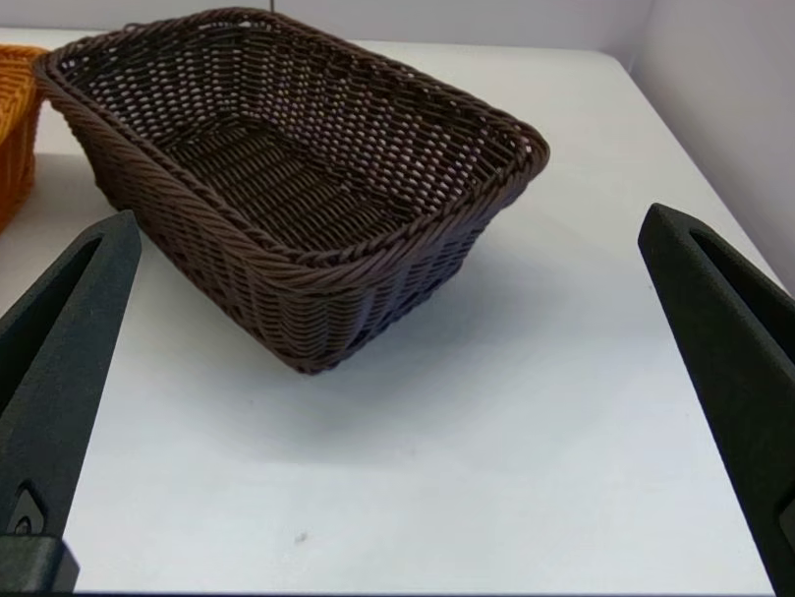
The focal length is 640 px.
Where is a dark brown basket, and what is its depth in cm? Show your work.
Pixel: (290, 182)
Endpoints: (169, 260), (351, 43)
Size in pixels = sqrt((351 - 169)**2 + (260 - 43)**2) = 283 px
Actual size ~ 18.6 cm
Depth = focal length * actual size / size in pixels = 640 * 18.6 / 283 = 42.1 cm
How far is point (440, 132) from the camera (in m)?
0.384
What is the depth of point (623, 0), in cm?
63.6
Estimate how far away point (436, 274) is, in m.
0.345
